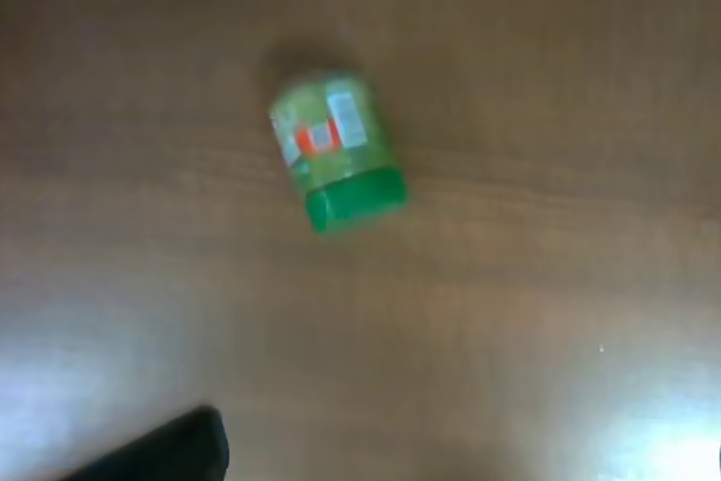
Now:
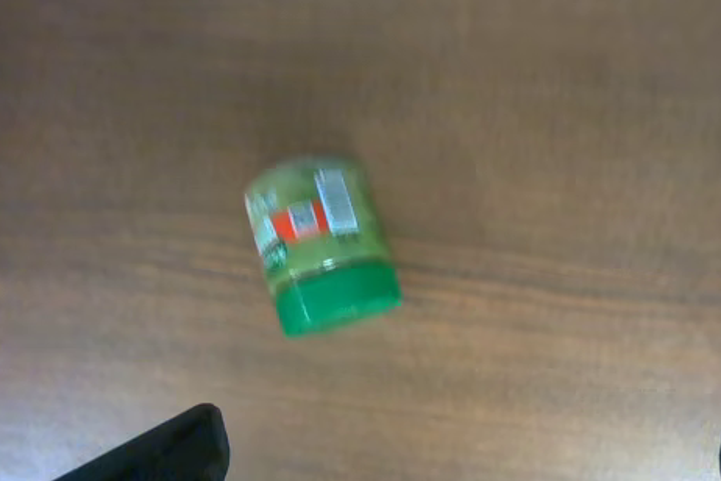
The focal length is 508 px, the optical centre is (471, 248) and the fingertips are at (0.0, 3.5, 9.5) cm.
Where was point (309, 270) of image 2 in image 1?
[330, 182]
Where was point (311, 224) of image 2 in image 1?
[327, 140]
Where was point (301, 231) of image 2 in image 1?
[319, 147]
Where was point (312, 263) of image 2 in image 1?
[332, 175]
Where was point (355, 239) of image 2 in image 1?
[366, 152]
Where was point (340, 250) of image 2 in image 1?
[354, 163]
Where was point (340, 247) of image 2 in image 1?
[354, 160]
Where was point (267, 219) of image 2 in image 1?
[290, 135]
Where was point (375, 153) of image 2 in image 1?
[380, 66]
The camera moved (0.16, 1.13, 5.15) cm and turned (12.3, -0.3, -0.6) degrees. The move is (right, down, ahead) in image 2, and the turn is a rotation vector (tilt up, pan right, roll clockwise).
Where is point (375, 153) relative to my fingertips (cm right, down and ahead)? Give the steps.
Match in image 1: (380, 66)
Lens distortion: small
With the camera's turn undone = (380, 66) rotated by (-12.3, 0.3, 0.6) degrees = (389, 181)
Disparity in y = 181 - 153 = 28 px
Pixels from centre = 181 - 248 = -67 px
Depth = (focal length · move down - pixels from centre · move ahead) / disparity = (508 · 1.13 - (-67) · 5.15) / 28 = (574.04 - (-345.05)) / 28 = 919.09 / 28 = 32.8 cm
Right of the camera = (x - centre x) · depth / focal length = (375 - 471) · 32.8 / 508 = -6.2 cm
Down from the camera = (y - centre y) · depth / focal length = (153 - 248) · 32.8 / 508 = -6.1 cm
From the fingertips = (right, down, depth) - fingertips = (-6.2, -6.1, 32.8) - (0.0, 3.5, 9.5) = (-6.2, -9.6, 23.3) cm
Would closing now pinch that exact spot? no
